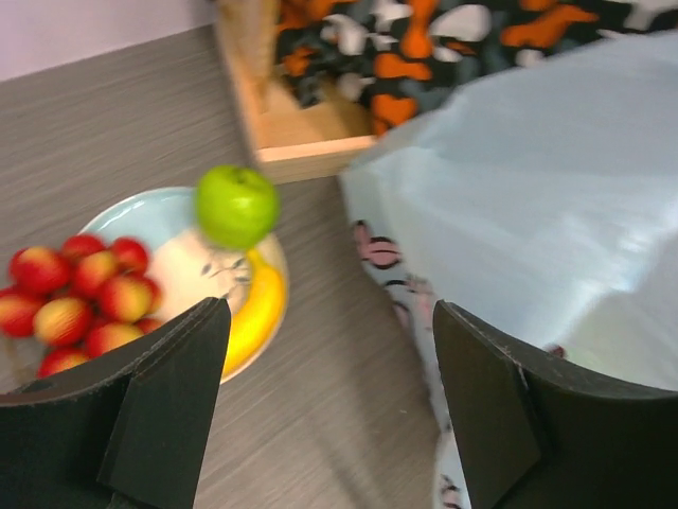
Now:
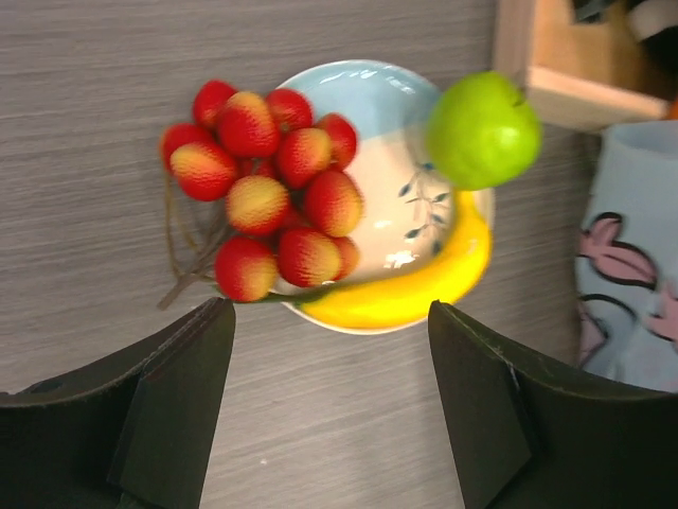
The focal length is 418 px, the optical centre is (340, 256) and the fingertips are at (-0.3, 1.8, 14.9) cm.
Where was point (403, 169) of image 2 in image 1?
[198, 254]
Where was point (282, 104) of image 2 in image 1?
[72, 246]
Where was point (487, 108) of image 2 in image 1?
[214, 191]
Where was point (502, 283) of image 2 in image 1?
[320, 306]
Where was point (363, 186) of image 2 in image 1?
[166, 278]
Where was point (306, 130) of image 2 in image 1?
[90, 256]
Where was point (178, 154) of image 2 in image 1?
out of view
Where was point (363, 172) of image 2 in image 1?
[165, 269]
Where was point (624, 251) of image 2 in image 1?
[379, 244]
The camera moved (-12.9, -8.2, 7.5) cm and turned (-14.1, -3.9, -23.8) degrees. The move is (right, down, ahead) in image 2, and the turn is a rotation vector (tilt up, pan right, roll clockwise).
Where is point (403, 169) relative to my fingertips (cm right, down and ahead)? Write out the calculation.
Match in image 1: (198, 254)
Lens distortion: small
Without the rotation = (198, 254) rotated by (14.1, 3.9, 23.8) degrees = (257, 99)
Shift in x = 257 − 403 = -146 px
Pixels from centre = 257 − 340 = -83 px
Depth = (focal length × move right − pixels from centre × move ahead) / shift = (418 × (-12.9) − (-83) × 7.5) / (-146) = (-5392.2 − (-622.5)) / (-146) = -4769.7 / (-146) = 32.7 cm
Right of the camera = (x − centre x) × depth / focal length = (403 − 340) × 32.7 / 418 = 4.9 cm
Down from the camera = (y − centre y) × depth / focal length = (169 − 256) × 32.7 / 418 = -6.8 cm
Offset = (right, down, depth) − fingertips = (4.9, -6.8, 32.7) − (-0.3, 1.8, 14.9) = (5.2, -8.6, 17.8) cm
Between the fingers? no
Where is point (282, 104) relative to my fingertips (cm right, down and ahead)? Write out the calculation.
Match in image 1: (72, 246)
Lens distortion: small
Without the rotation = (72, 246) rotated by (14.1, 3.9, 23.8) degrees = (142, 39)
Shift in x = 142 − 282 = -140 px
Pixels from centre = 142 − 340 = -198 px
Depth = (focal length × move right − pixels from centre × move ahead) / shift = (418 × (-12.9) − (-198) × 7.5) / (-140) = (-5392.2 − (-1485)) / (-140) = -3907.2 / (-140) = 27.9 cm
Right of the camera = (x − centre x) × depth / focal length = (282 − 340) × 27.9 / 418 = -3.9 cm
Down from the camera = (y − centre y) × depth / focal length = (104 − 256) × 27.9 / 418 = -10.1 cm
Offset = (right, down, depth) − fingertips = (-3.9, -10.1, 27.9) − (-0.3, 1.8, 14.9) = (-3.6, -11.9, 13.0) cm
Between the fingers? no
